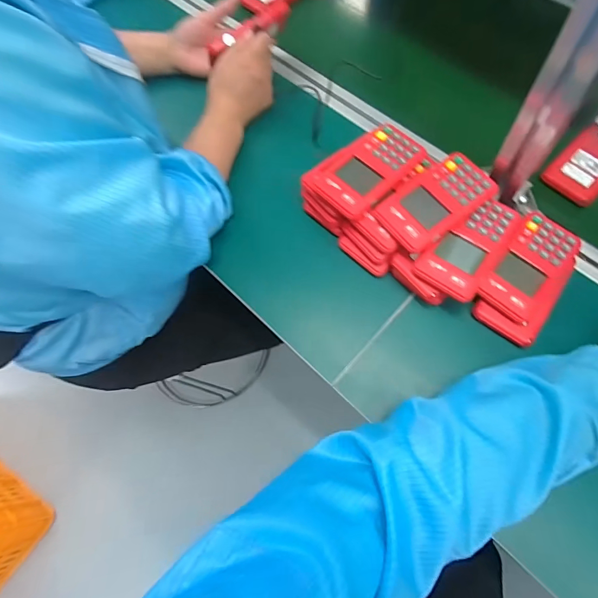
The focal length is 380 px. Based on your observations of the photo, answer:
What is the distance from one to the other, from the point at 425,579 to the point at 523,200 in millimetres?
395

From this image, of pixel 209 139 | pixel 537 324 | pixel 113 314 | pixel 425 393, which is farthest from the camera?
pixel 113 314

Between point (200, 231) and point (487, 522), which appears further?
point (200, 231)

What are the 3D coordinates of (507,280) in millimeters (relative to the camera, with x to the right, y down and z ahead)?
(229, -22, 385)

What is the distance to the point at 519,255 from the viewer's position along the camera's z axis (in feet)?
1.283

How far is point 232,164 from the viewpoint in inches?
20.12

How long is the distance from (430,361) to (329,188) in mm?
229

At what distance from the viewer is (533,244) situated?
0.394 metres

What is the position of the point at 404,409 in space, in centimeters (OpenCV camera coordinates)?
(10.1, 10.1, 34.7)

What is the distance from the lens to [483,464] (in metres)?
0.301

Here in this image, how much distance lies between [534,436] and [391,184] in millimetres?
286

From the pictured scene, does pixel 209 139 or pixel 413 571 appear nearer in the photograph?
pixel 413 571

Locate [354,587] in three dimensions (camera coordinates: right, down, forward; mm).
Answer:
(37, 176, 240)

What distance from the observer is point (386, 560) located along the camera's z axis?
0.879 feet

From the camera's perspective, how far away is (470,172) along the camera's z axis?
396mm

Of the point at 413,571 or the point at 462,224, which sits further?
the point at 462,224

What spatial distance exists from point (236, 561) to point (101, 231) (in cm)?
27.9

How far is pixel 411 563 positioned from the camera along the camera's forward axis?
11.32 inches

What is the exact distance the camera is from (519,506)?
0.307 m

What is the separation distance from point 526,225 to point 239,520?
40.5 cm

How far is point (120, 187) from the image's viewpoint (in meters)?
0.344

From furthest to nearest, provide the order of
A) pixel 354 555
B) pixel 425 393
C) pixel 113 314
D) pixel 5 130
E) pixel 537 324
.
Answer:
pixel 113 314 > pixel 425 393 > pixel 537 324 > pixel 5 130 > pixel 354 555

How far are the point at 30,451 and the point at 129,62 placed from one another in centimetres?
160.1
